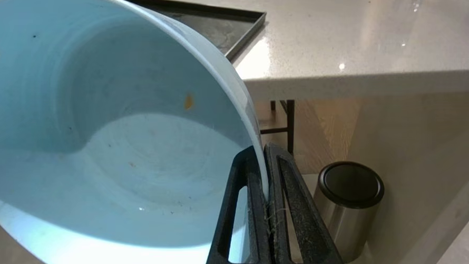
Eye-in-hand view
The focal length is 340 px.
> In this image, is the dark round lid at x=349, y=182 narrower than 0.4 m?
Yep.
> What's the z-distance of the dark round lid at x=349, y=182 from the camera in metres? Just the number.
1.080
